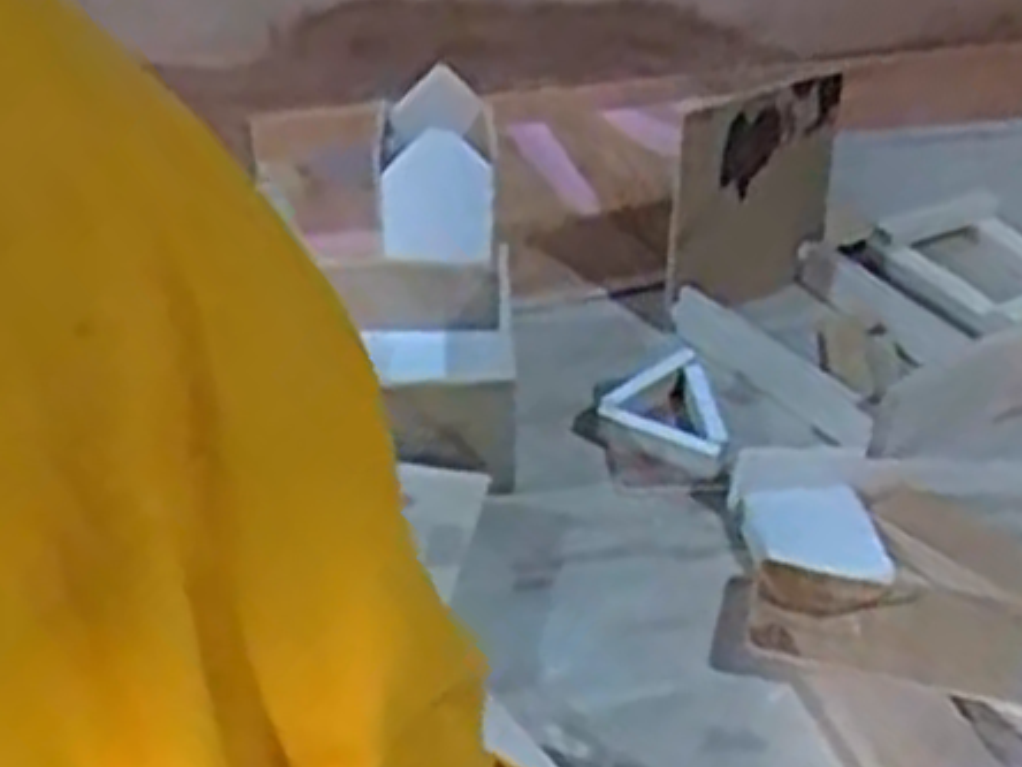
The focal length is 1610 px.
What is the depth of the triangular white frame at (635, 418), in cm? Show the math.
Opposite edges: (658, 360), (717, 459)
True size ~ 6.5 cm
Size in pixels = sqrt((717 - 658)**2 + (459 - 360)**2) = 115 px
Depth = focal length * true size / size in pixels = 1610 * 6.5 / 115 = 91.0 cm
